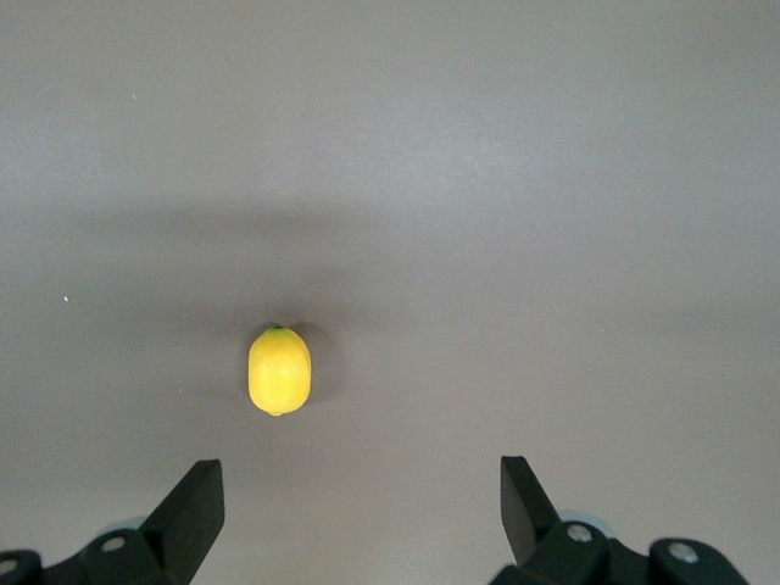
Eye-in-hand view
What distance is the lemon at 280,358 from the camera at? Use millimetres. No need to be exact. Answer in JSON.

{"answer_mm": 441}

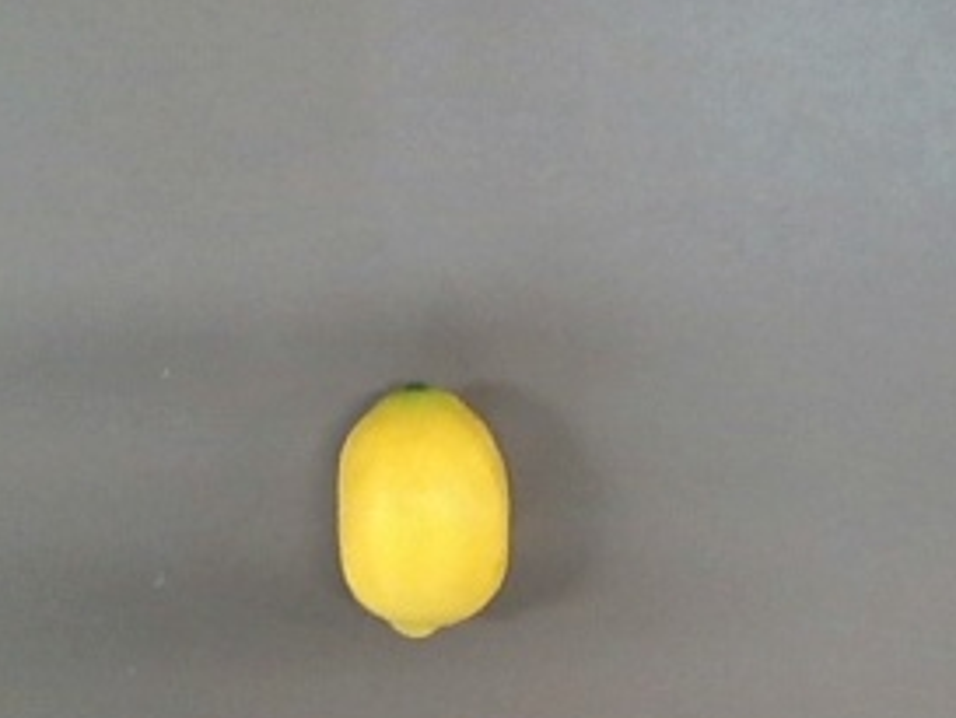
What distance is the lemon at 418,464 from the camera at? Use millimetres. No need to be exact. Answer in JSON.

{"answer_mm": 461}

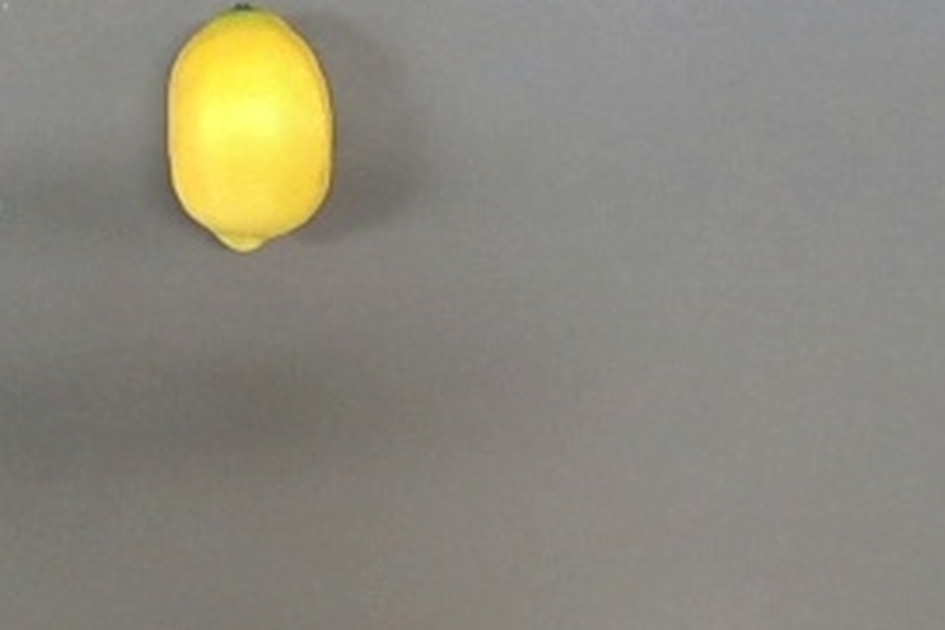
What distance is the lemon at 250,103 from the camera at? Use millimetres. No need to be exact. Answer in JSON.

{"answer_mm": 485}

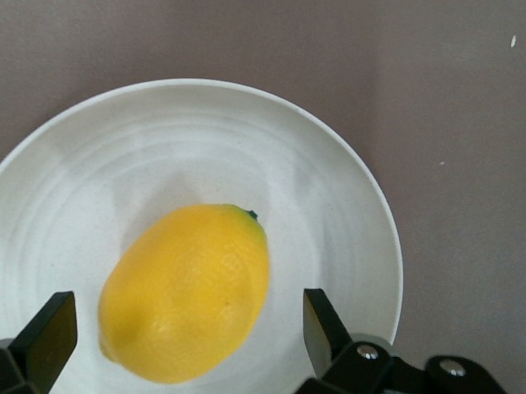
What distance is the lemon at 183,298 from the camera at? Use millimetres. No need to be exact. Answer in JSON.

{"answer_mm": 150}

